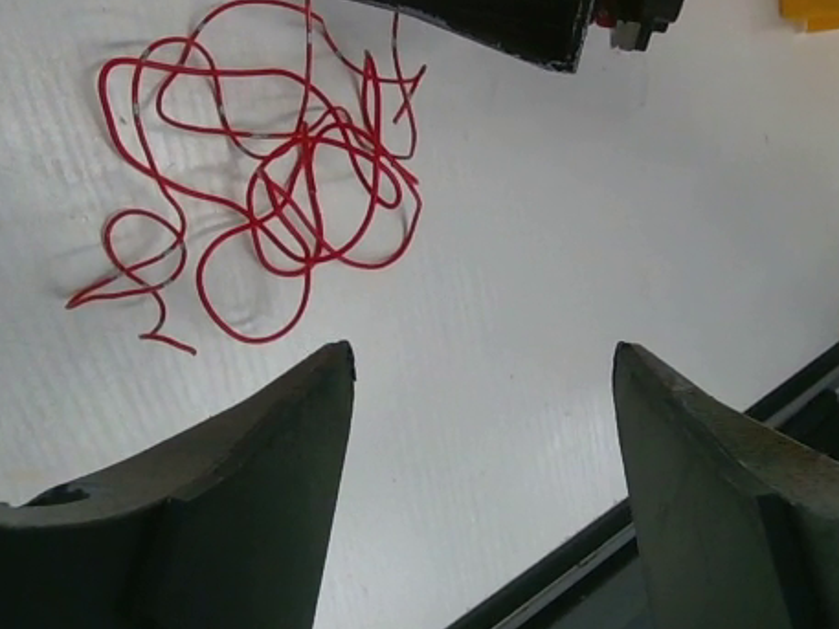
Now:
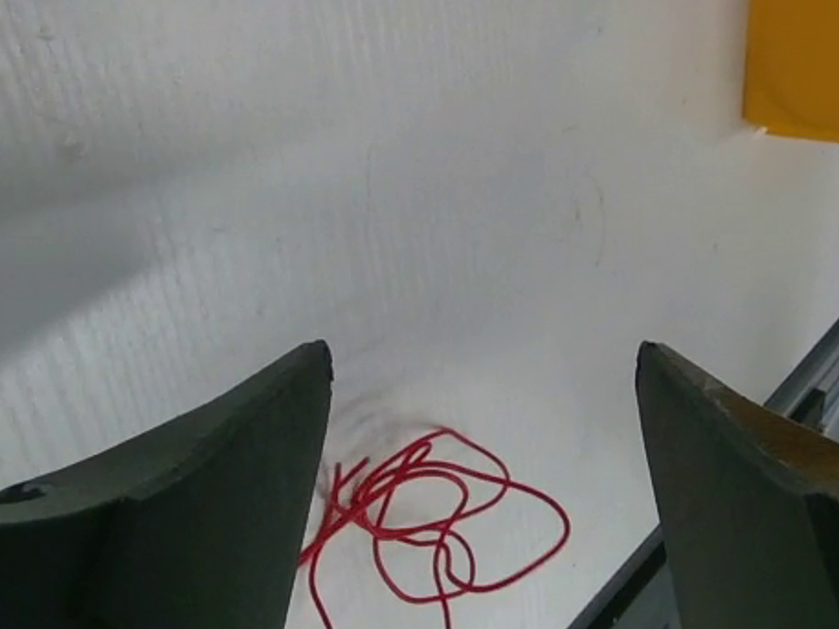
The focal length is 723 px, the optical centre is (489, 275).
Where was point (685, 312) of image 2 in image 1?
[739, 190]
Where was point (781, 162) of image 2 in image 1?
[830, 74]
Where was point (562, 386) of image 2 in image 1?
[614, 211]
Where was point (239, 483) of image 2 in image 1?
on the gripper
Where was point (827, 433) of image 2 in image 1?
out of view
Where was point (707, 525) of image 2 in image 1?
on the gripper
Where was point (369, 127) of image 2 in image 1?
out of view
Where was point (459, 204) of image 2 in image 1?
out of view
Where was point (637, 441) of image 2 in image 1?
[699, 309]
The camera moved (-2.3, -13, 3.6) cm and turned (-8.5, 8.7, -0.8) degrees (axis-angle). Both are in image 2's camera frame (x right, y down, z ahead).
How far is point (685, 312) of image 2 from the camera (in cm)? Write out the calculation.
Same point in image 1: (739, 190)
Lens distortion: small
Corrected for the turn = (739, 190) rotated by (8.5, -8.7, 0.8) degrees = (628, 87)
Disparity in y = 87 − 312 = -225 px
Pixels from centre = 87 − 275 = -188 px
Depth = (focal length × move down − pixels from centre × move ahead) / disparity = (723 × (-13) − (-188) × 3.6) / (-225) = (-9399 − (-676.8)) / (-225) = -8722.2 / (-225) = 38.8 cm
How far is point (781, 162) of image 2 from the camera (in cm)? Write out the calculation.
Same point in image 1: (830, 74)
Lens distortion: small
Corrected for the turn = (830, 74) rotated by (8.5, -8.7, 0.8) degrees = (721, -28)
Disparity in y = -28 − 162 = -190 px
Pixels from centre = -28 − 275 = -303 px
Depth = (focal length × move down − pixels from centre × move ahead) / disparity = (723 × (-13) − (-303) × 3.6) / (-190) = (-9399 − (-1090.8)) / (-190) = -8308.2 / (-190) = 43.7 cm
